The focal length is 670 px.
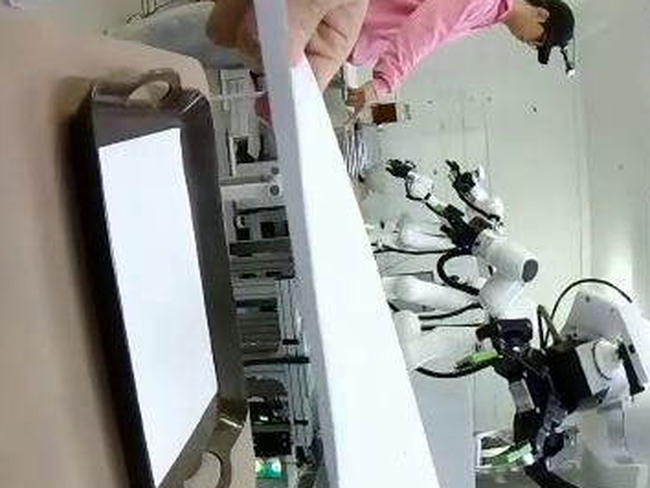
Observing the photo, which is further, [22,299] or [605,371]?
[605,371]

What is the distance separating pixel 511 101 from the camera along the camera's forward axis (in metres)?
5.306

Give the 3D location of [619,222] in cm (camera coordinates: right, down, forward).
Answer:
(216.4, -19.0, 456.7)

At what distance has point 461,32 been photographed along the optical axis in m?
2.298

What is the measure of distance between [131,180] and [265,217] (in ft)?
12.315

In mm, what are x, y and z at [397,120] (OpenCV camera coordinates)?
(585, -1000, 5273)

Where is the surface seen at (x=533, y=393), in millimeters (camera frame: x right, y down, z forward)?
(202, 141, 608)

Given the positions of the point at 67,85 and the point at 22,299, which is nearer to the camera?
the point at 22,299

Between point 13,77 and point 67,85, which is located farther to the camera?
point 67,85

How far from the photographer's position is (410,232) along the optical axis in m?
4.478

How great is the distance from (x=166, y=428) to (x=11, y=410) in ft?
0.776

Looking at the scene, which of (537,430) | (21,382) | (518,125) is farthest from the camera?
(518,125)

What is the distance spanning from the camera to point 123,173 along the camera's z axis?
53.8 centimetres

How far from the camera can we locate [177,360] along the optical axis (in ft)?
2.063

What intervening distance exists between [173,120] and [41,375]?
1.104ft

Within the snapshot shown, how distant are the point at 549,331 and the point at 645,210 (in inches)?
151.51

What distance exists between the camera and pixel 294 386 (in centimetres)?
234.0

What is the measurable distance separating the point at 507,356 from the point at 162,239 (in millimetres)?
347

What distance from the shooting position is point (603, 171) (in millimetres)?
4807

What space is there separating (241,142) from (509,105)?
7.721 ft

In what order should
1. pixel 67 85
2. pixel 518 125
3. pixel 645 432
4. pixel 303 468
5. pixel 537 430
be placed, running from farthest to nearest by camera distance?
pixel 518 125
pixel 303 468
pixel 645 432
pixel 537 430
pixel 67 85

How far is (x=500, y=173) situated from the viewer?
5390 millimetres

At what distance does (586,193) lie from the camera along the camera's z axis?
5.259m
